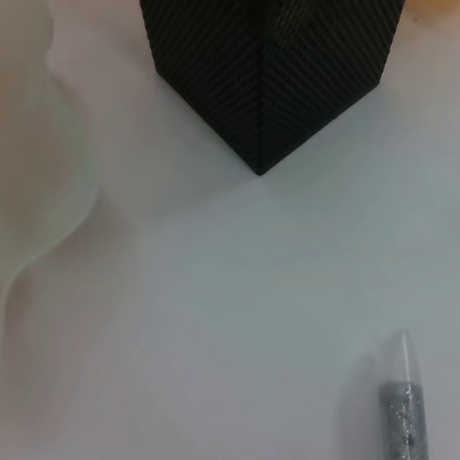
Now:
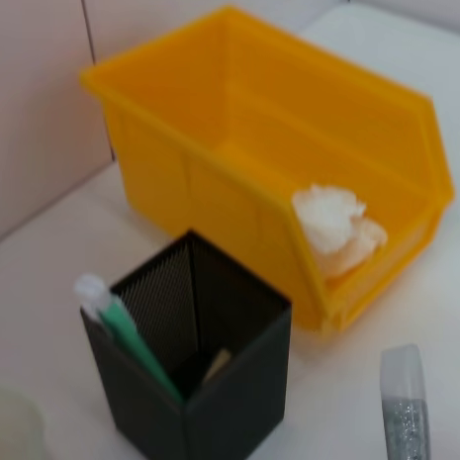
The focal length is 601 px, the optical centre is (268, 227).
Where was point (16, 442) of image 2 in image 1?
[18, 58]
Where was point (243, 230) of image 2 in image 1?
out of view
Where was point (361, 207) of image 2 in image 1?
out of view
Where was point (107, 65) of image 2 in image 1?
out of view
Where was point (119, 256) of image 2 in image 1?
out of view
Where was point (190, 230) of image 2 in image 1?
out of view
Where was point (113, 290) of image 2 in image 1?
out of view
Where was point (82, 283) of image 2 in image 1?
out of view
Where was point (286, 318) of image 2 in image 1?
out of view
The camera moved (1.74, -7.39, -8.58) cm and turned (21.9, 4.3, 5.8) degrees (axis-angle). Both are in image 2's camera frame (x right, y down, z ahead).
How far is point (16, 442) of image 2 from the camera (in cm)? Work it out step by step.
Match in image 1: (18, 58)
Lens distortion: small
With the camera's turn undone = (18, 58) rotated by (-21.9, -4.3, -5.8) degrees = (-34, 319)
Parallax in y = 319 - 442 = -123 px
Pixels from centre = 319 - 227 = 92 px
Depth = (focal length * move down - pixels from centre * move ahead) / parallax = (601 * (-7.39) - 92 * (-8.58)) / (-123) = (-4441.39 - (-789.36)) / (-123) = -3652.03 / (-123) = 29.7 cm
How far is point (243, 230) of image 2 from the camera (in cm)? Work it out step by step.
Match in image 1: out of view, so can't triangulate
Depth by eye ≈ 36.4 cm
